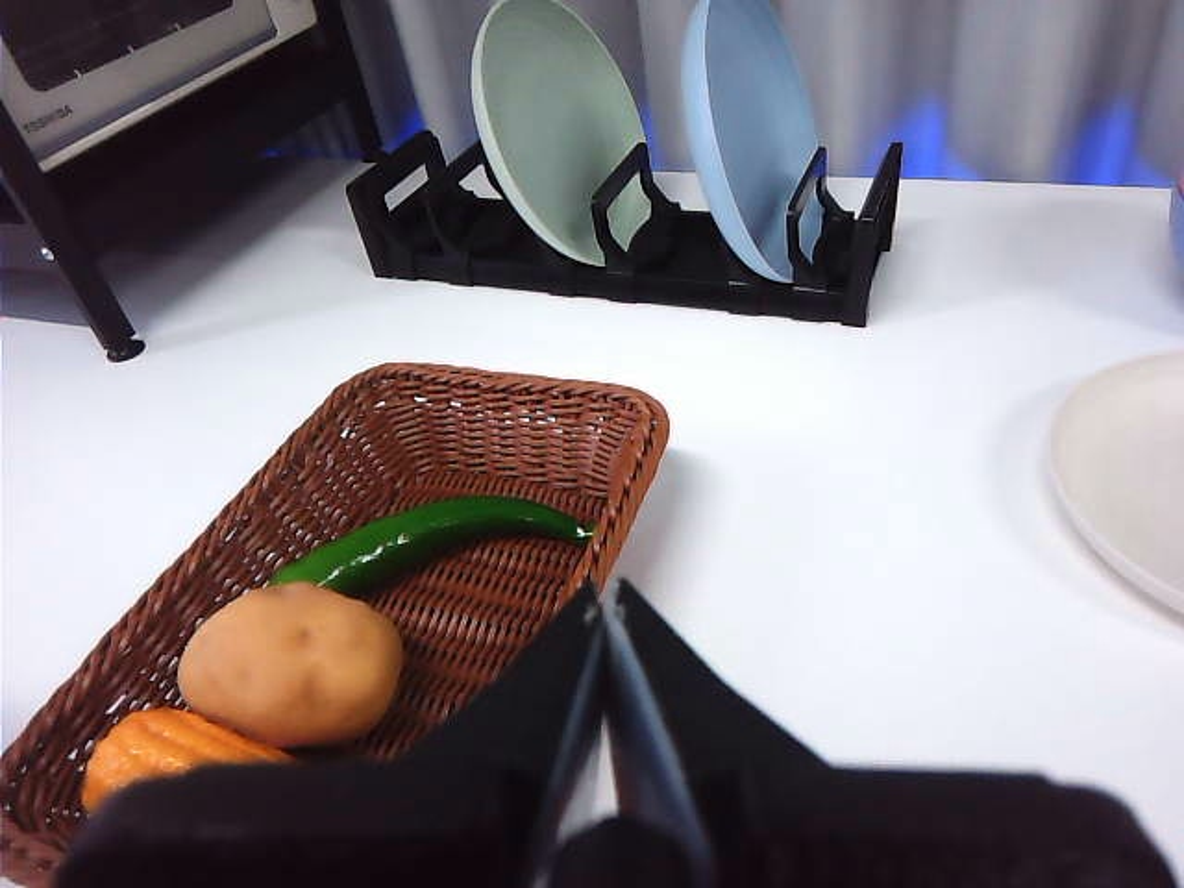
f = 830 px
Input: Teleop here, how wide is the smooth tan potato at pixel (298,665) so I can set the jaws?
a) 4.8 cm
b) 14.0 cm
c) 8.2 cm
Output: c
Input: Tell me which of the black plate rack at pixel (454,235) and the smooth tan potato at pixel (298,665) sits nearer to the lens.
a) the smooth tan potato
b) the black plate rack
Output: a
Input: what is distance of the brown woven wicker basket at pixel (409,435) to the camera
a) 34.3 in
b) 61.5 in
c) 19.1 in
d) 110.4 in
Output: c
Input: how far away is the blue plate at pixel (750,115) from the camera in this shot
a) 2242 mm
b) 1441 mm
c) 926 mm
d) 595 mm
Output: d
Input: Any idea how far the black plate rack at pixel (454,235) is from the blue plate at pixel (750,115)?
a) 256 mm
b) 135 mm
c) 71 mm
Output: a
